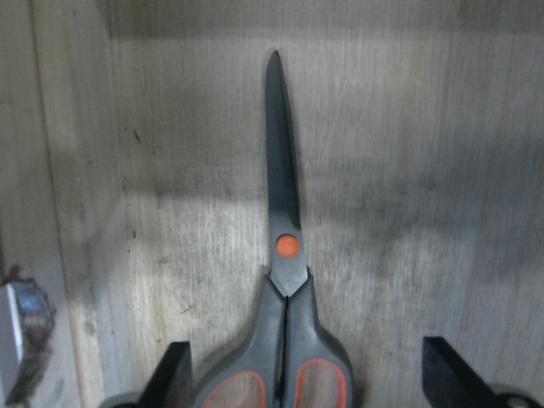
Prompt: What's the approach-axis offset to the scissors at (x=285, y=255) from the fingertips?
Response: The approach-axis offset between the TCP and the scissors at (x=285, y=255) is 1.7 cm.

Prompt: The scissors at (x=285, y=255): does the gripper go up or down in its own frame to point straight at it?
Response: To aim directly at the scissors at (x=285, y=255), the end effector must shift, in its own frame, up.

